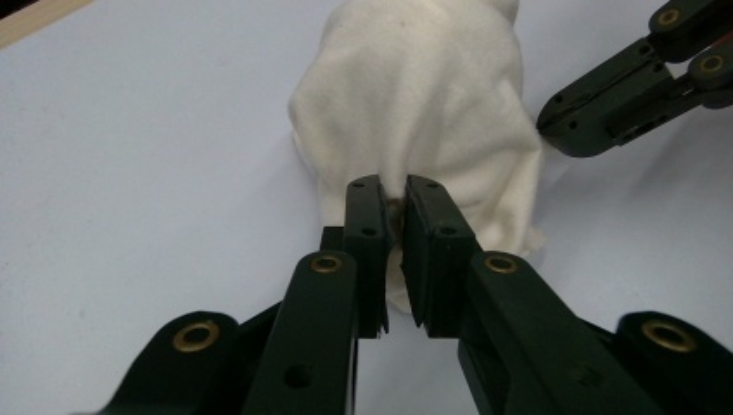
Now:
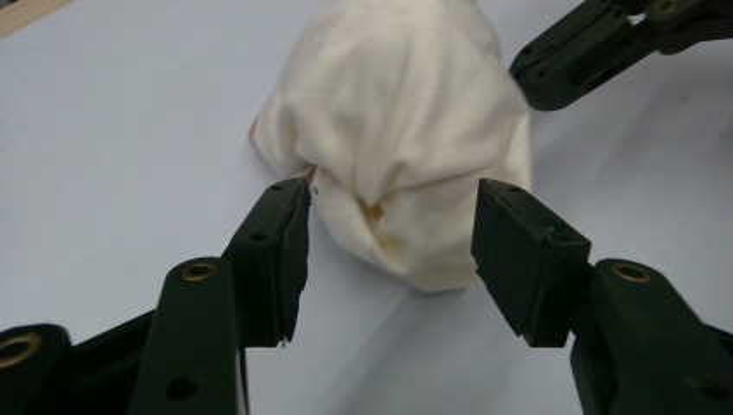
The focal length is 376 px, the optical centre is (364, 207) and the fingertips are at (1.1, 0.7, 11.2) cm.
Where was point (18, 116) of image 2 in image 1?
[59, 104]
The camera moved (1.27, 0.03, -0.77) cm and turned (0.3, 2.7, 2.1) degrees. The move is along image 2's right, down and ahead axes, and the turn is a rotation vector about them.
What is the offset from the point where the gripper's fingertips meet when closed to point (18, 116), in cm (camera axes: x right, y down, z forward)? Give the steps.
Match in image 1: (59, 104)
Lens distortion: small
Corrected for the turn = (59, 104) rotated by (-0.3, -2.7, -2.1) degrees = (25, 114)
Shift in x = 25 - 18 = 7 px, too small to triangulate
Estimated depth ≈ 22.0 cm
Right of the camera ≈ -20.5 cm
Down from the camera ≈ -5.3 cm
Offset = (right, down, depth) - fingertips = (-20.5, -5.3, 22.0) - (1.1, 0.7, 11.2) = (-21.6, -6.0, 10.8) cm
Between the fingers? no
